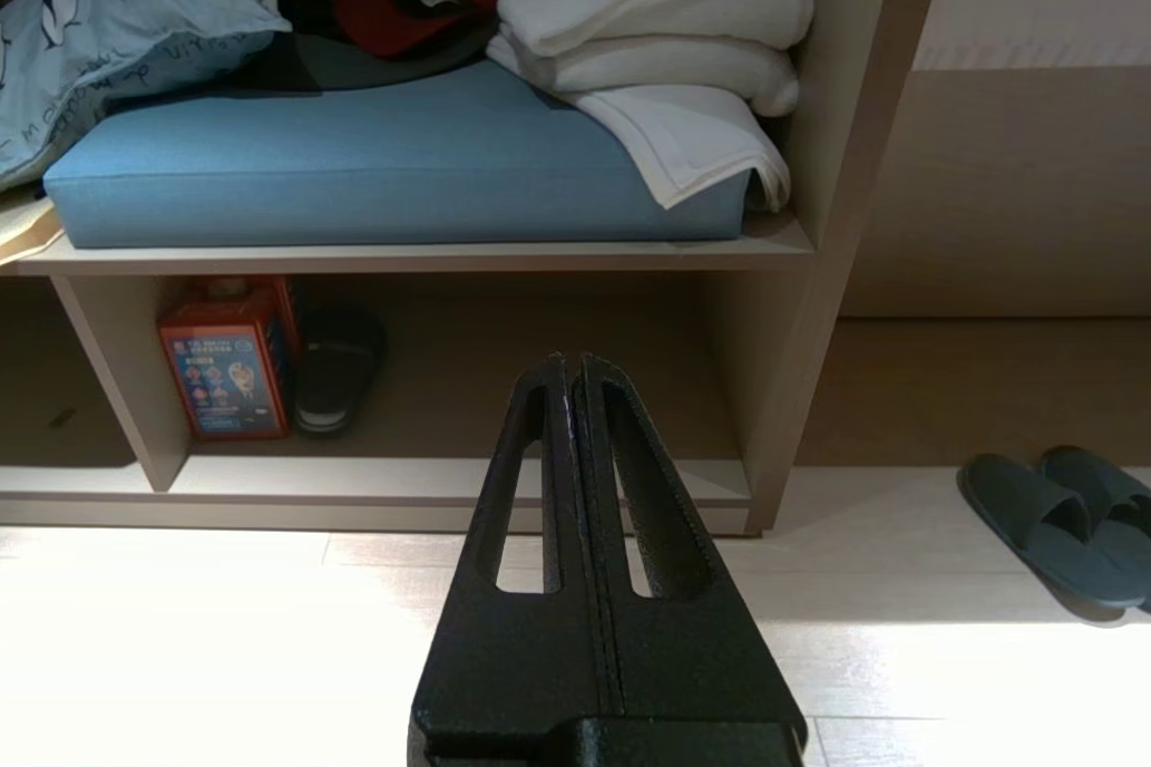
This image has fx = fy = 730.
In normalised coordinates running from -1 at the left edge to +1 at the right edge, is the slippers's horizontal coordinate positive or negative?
Positive.
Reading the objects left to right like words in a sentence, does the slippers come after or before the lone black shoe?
After.
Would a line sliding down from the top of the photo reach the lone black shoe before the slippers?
Yes.
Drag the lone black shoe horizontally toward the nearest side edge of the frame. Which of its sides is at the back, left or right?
Right.
